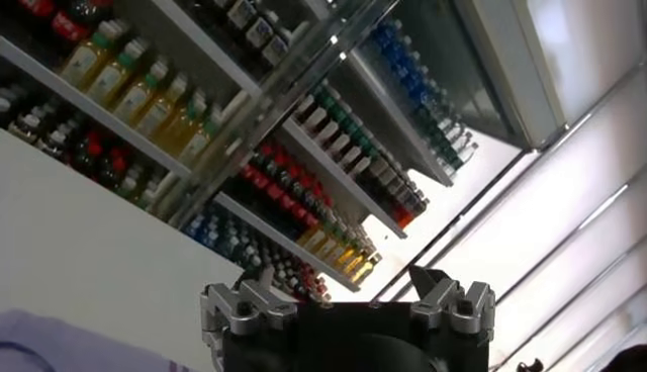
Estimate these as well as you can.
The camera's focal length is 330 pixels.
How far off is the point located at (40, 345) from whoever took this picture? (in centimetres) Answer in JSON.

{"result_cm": 29.5}

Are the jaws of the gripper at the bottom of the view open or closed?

They are open.

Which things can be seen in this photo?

Shelves filled with rows of bottles, a white panel, pale lavender fabric and a gripper can be seen.

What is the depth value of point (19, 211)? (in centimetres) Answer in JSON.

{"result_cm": 38.2}

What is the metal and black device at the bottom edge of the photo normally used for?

It is normally used for grasping and holding objects.

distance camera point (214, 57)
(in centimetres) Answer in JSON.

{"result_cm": 100.0}

